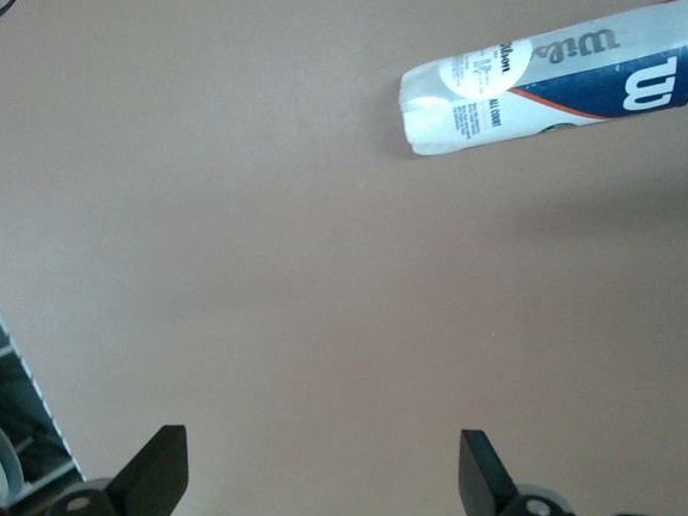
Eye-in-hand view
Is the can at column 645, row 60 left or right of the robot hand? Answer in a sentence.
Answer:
Relative to my fingers, the can at column 645, row 60 is on my right.
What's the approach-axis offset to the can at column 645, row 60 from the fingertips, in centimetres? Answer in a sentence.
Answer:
Moving straight along its axis, the tool tip reaches the level of the can at column 645, row 60 after 17.2 cm.
